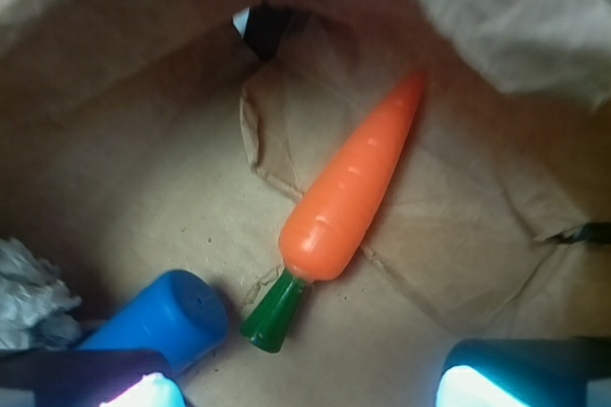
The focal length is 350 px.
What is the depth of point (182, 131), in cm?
16.3
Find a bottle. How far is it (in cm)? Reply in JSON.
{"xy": [167, 319], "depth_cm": 11.6}
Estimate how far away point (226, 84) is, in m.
0.16
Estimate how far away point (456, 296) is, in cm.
14.3
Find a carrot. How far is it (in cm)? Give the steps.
Location: (352, 192)
Endpoints: (256, 345), (419, 73)
Size in pixels = sqrt((419 - 256)^2 + (345 - 73)^2) = 317 px
Physical size ≈ 12.6 cm
Distance = focal length * physical size / size in pixels = 350 * 12.6 / 317 = 13.9 cm
